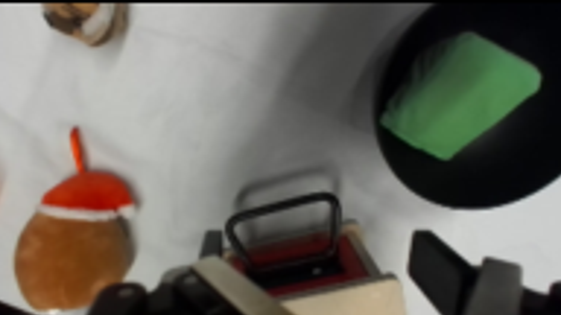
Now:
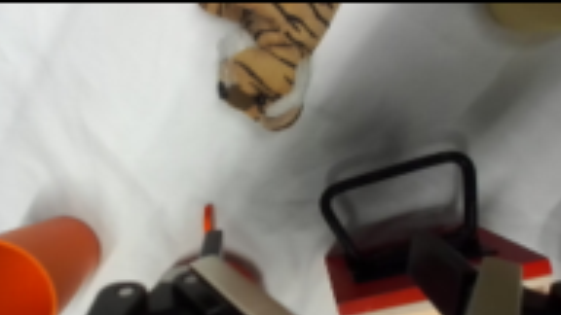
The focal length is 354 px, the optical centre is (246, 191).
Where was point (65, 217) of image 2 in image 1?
out of view
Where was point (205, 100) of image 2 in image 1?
[53, 35]
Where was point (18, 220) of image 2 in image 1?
out of view
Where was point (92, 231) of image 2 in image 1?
out of view
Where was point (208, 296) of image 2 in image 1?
on the gripper
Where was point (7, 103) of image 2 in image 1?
out of view
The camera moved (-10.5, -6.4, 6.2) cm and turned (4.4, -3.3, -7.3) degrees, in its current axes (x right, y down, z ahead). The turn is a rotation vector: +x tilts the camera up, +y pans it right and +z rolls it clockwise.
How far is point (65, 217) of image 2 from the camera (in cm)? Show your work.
Match in image 1: out of view, so can't triangulate
Depth by eye ≈ 30.5 cm
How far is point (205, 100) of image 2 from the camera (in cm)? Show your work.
Match in image 1: (53, 35)
Lens distortion: small
Corrected for the turn = (53, 35) rotated by (-4.4, 3.3, 7.3) degrees = (102, 50)
Disparity in x = 102 − 205 = -103 px
Pixels from centre = 102 − 246 = -144 px
Depth = (focal length × move right − pixels from centre × move ahead) / disparity = (354 × (-10.5) − (-144) × 6.2) / (-103) = (-3717 − (-892.8)) / (-103) = -2824.2 / (-103) = 27.4 cm
